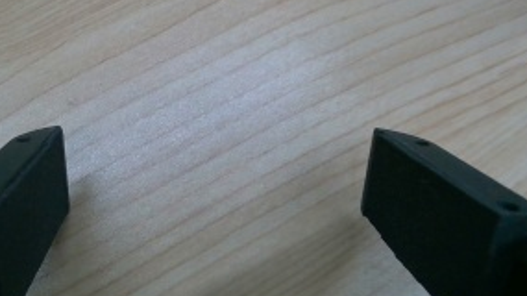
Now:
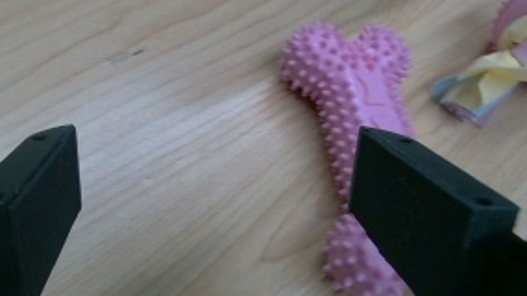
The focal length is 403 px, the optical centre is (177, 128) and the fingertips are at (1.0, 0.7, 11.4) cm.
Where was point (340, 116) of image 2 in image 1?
out of view
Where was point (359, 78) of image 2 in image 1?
out of view
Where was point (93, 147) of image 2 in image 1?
[339, 84]
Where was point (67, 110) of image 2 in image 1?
[298, 34]
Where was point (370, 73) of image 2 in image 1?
out of view
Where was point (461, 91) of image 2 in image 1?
out of view
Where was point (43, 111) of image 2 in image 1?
[267, 34]
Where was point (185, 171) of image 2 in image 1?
[472, 128]
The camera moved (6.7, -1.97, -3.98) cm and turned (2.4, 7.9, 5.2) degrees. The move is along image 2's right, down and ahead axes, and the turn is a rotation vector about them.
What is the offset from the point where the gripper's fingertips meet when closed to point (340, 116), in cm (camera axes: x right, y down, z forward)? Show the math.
Same point in image 1: out of view, so can't triangulate
Estimated depth ~ 16.5 cm
Right of the camera = (x - centre x) * depth / focal length = (340 - 177) * 16.5 / 403 = 6.7 cm
Down from the camera = (y - centre y) * depth / focal length = (116 - 128) * 16.5 / 403 = -0.5 cm
From the fingertips = (right, down, depth) - fingertips = (6.7, -0.5, 16.5) - (1.0, 0.7, 11.4) = (5.7, -1.2, 5.1) cm
Between the fingers? no
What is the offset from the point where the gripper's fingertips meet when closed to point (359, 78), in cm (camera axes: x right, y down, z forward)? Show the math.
Same point in image 1: out of view, so can't triangulate
Estimated depth ~ 16.6 cm
Right of the camera = (x - centre x) * depth / focal length = (359 - 177) * 16.6 / 403 = 7.5 cm
Down from the camera = (y - centre y) * depth / focal length = (78 - 128) * 16.6 / 403 = -2.1 cm
From the fingertips = (right, down, depth) - fingertips = (7.5, -2.1, 16.6) - (1.0, 0.7, 11.4) = (6.5, -2.8, 5.2) cm
Between the fingers? no
